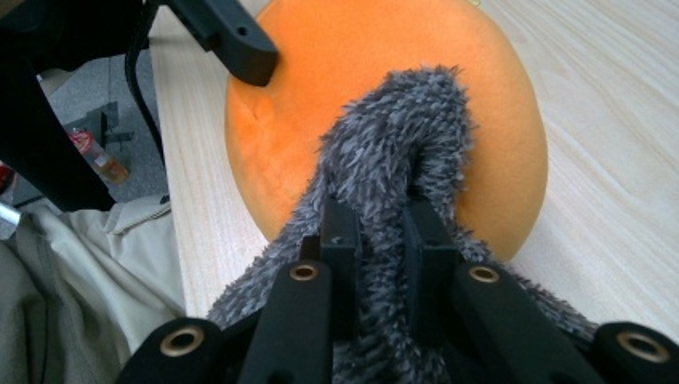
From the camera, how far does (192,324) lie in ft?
0.196

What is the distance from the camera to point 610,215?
0.548 ft

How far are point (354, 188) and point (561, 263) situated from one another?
126mm

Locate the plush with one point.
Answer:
(337,72)

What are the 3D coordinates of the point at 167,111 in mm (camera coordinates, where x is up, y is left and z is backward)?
(59, 125, -253)

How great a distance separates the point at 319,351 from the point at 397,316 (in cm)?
3.5

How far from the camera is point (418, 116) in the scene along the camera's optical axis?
90 millimetres

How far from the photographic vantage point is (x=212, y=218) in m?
0.200

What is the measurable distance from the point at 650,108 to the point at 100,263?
40.7cm

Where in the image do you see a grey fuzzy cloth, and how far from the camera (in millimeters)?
[401,151], 90 millimeters

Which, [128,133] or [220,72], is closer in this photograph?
[220,72]

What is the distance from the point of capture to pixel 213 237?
0.193 m

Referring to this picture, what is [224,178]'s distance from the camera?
21.4cm

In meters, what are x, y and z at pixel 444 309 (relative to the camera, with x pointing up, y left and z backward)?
(-0.025, -0.022, -0.073)

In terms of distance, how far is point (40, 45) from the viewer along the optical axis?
0.995 feet

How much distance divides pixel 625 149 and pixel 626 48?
8.2 cm

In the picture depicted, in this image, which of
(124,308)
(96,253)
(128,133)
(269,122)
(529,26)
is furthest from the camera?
(128,133)

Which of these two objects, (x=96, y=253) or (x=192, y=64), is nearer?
(x=192, y=64)

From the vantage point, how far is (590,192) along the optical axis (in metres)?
0.174
